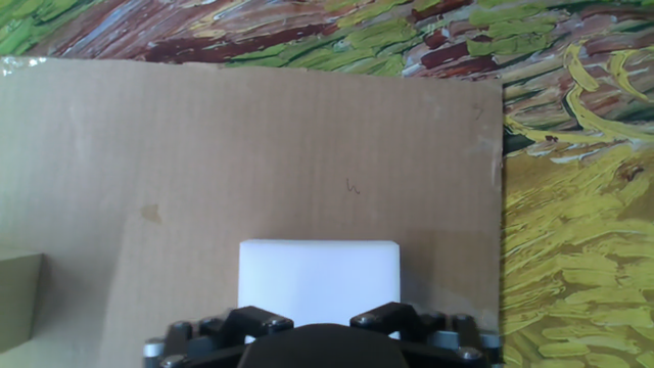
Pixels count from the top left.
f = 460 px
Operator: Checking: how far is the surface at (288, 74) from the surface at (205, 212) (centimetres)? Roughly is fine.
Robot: 11 centimetres
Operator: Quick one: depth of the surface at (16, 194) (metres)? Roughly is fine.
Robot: 0.31 metres
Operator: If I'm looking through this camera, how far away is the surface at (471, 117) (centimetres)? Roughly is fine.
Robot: 33 centimetres
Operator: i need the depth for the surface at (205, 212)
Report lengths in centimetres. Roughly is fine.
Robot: 31 centimetres
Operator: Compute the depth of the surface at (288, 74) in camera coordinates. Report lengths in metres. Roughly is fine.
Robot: 0.32 metres
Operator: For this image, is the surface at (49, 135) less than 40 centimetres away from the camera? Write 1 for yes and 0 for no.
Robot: 1
